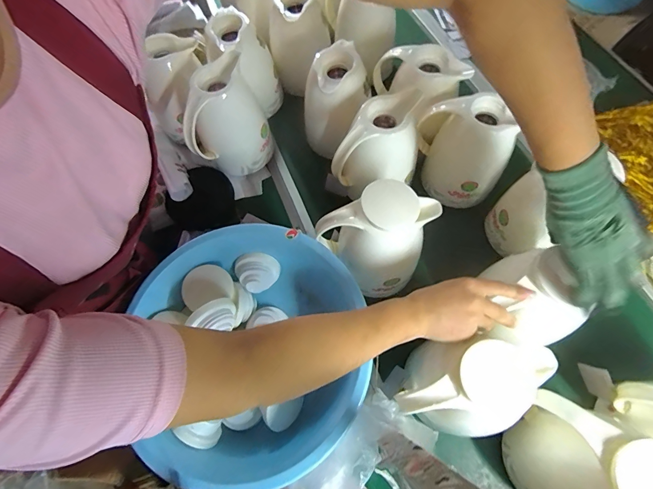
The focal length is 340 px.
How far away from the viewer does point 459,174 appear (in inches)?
25.04

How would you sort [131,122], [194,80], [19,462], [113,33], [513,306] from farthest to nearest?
[194,80] → [513,306] → [131,122] → [113,33] → [19,462]

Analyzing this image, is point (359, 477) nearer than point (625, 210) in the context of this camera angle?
No

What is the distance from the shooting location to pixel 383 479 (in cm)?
53.0

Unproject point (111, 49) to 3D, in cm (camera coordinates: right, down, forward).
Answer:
(-14.5, -13.1, 23.1)

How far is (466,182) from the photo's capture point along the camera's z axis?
63.9 centimetres

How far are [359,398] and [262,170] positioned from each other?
53.1cm

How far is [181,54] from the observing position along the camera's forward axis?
2.206 feet

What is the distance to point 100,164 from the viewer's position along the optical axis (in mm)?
252

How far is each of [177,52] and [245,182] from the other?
10.98 inches

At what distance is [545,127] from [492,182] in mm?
330

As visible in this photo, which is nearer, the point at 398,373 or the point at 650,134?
the point at 398,373

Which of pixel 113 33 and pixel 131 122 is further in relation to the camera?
pixel 131 122

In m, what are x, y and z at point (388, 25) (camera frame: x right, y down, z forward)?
(0.138, -0.488, 0.765)

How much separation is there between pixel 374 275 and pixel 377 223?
114 mm

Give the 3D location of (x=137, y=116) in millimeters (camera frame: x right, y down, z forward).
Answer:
(-157, -106, 286)

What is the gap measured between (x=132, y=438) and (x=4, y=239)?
146mm

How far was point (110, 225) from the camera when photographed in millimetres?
267

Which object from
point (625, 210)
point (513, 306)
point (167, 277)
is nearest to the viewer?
point (625, 210)

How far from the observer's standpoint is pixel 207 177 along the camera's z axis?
2.443 feet

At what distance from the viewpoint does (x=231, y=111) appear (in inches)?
25.61

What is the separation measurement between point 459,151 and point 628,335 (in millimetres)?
454

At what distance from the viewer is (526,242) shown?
23.34 inches
